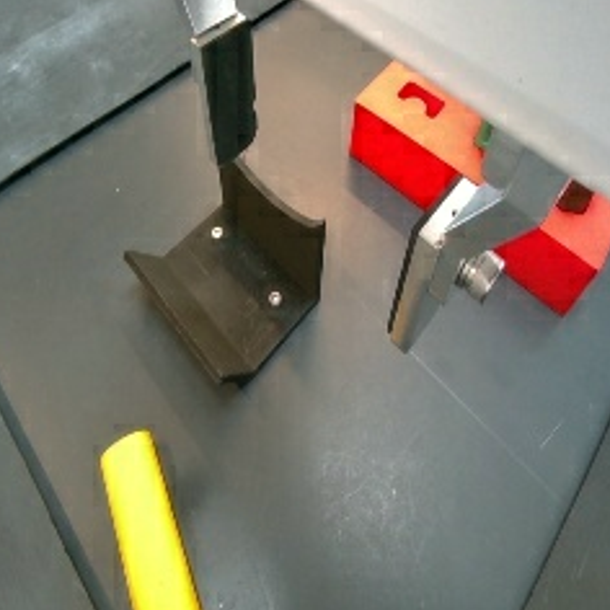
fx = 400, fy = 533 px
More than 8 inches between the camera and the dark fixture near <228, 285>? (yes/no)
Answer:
Yes.
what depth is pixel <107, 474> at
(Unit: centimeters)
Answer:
About 26.0 centimeters.
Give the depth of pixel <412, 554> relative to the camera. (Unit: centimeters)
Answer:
About 26.4 centimeters.
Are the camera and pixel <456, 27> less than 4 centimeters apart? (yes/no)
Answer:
No.
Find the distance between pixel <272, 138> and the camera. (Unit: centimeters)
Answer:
About 43.2 centimeters.
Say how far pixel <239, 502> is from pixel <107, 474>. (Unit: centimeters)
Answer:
About 8.8 centimeters.
